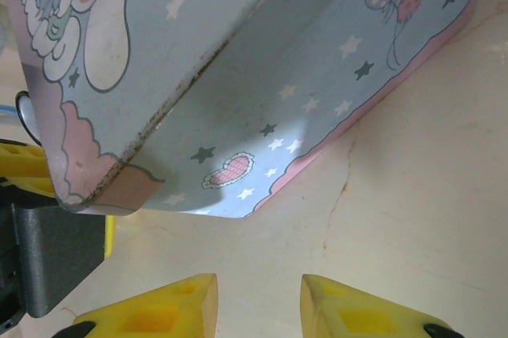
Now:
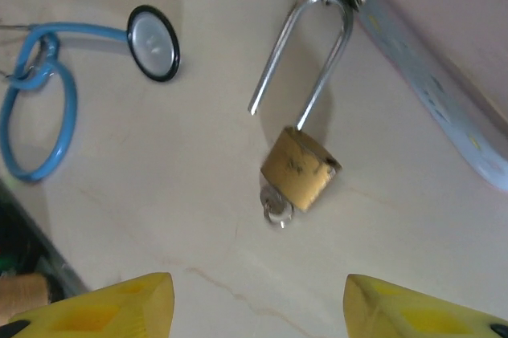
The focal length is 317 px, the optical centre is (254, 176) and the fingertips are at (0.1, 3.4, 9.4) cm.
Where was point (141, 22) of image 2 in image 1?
[24, 103]
